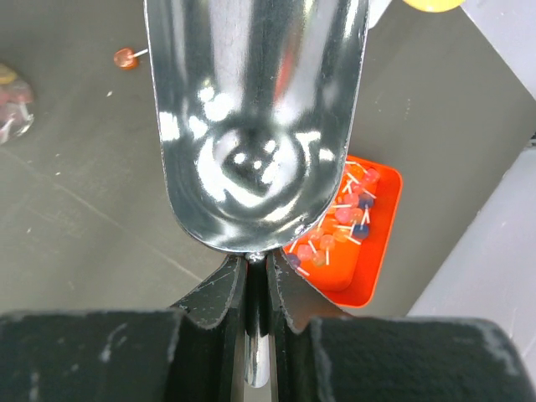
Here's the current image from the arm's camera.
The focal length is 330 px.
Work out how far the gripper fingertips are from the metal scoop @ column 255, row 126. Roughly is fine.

Around 2 inches.

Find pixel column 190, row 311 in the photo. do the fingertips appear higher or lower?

Higher.

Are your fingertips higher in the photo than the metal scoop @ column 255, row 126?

No.

